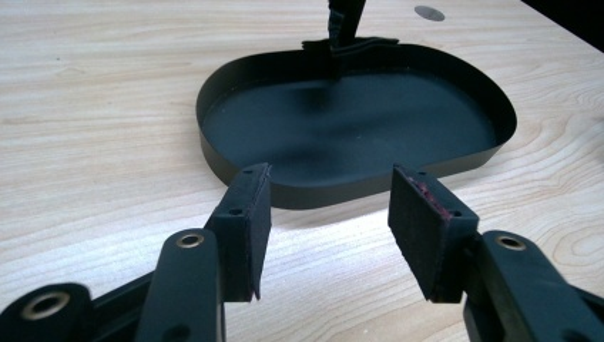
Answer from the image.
1. Estimate the true distance between pixel (259, 49) and pixel (405, 34). [millimetres] Answer in JSON.
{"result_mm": 210}
2. Estimate the true distance between pixel (542, 67) and pixel (73, 234). [millimetres] Answer in JSON.
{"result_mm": 562}
3. Estimate the true distance between pixel (359, 291) and pixel (91, 274). [millimetres] Answer in JSON.
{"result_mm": 159}
4. Depth to pixel (259, 49), please. [millimetres] Answer in JSON.
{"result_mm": 344}
5. How far does the camera sit from pixel (104, 16)? [millimetres] Answer in JSON.
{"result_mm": 334}
